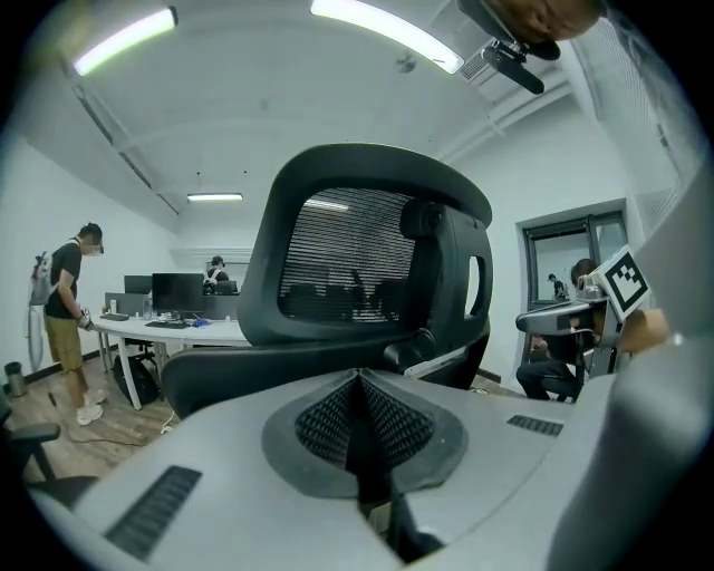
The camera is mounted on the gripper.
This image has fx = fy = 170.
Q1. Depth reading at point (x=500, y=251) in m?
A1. Approximately 1.60 metres.

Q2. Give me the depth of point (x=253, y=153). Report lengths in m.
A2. Approximately 2.26 metres.

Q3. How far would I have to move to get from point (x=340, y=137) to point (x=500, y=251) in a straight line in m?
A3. Approximately 2.77 metres.

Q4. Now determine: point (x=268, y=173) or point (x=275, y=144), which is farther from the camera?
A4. Point (x=268, y=173).

